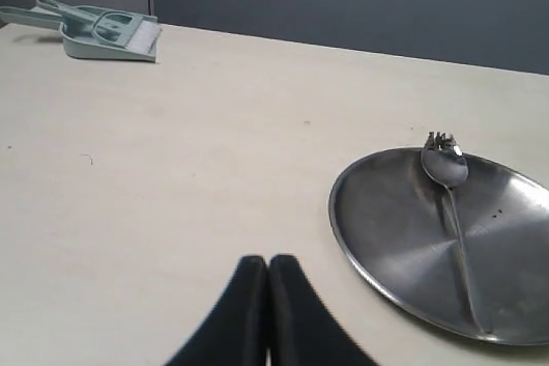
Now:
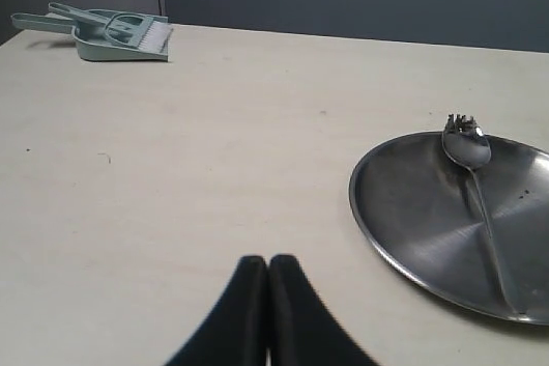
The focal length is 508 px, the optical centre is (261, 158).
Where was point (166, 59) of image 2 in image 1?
[153, 60]
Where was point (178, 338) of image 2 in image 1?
[153, 345]
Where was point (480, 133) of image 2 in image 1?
[458, 151]
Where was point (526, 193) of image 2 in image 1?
[500, 212]
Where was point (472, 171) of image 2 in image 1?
[449, 189]
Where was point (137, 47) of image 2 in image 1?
[124, 46]
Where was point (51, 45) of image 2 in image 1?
[37, 40]
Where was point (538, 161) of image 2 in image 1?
[512, 181]
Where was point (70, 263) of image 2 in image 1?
[48, 266]
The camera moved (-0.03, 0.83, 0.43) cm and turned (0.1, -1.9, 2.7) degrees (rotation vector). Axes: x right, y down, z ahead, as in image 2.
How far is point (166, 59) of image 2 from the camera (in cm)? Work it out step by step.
Match in image 1: (153, 60)
Lens distortion: small
Without the rotation = (153, 60) rotated by (-0.1, 1.9, -2.7) degrees = (166, 66)
Disparity in y = 66 - 59 = 7 px, too small to triangulate
Depth ≈ 60.5 cm
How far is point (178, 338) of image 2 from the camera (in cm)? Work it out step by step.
Match in image 1: (153, 345)
Lens distortion: small
Without the rotation = (153, 345) rotated by (-0.1, 1.9, -2.7) degrees = (179, 349)
Disparity in y = 349 - 338 = 11 px
Pixels from centre = 349 - 158 = 191 px
Depth = (focal length × move down - pixels from centre × move ahead) / disparity = (508 × 0.83 - 191 × 0.43) / 11 = (421.64 - 82.13) / 11 = 339.51 / 11 = 30.9 cm
